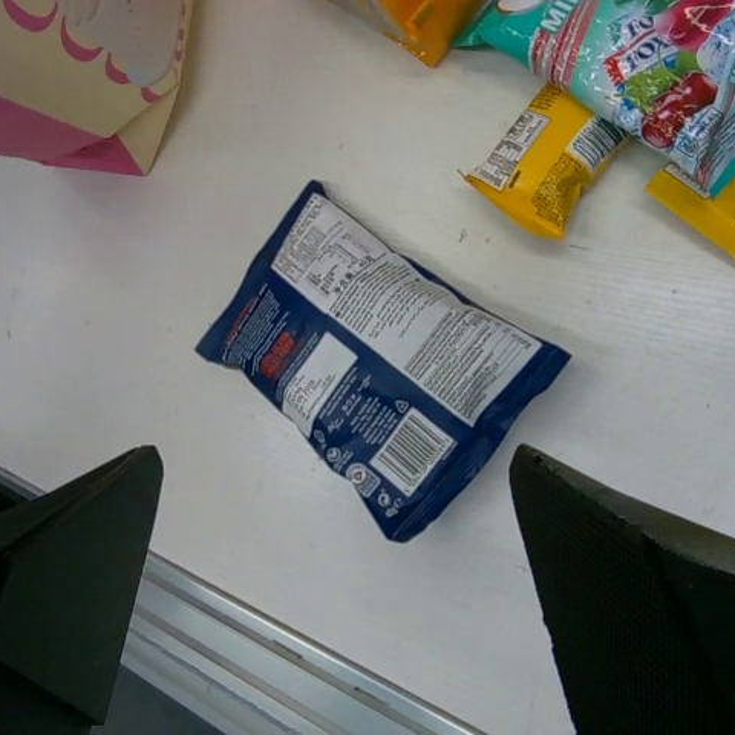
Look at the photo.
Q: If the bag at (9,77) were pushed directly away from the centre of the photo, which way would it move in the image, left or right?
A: left
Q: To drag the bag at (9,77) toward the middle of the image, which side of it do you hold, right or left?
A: right
